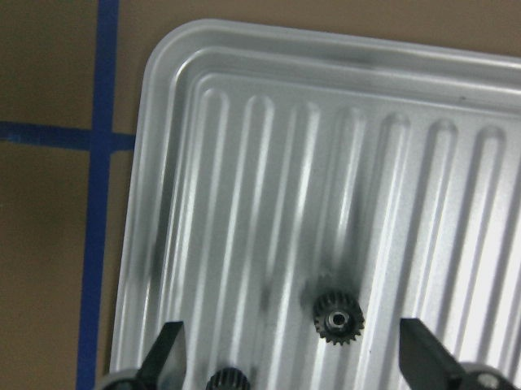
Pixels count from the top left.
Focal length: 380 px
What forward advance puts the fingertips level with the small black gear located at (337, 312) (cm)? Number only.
0.9
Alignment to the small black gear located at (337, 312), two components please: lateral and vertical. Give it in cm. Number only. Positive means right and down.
+2.2, -0.5
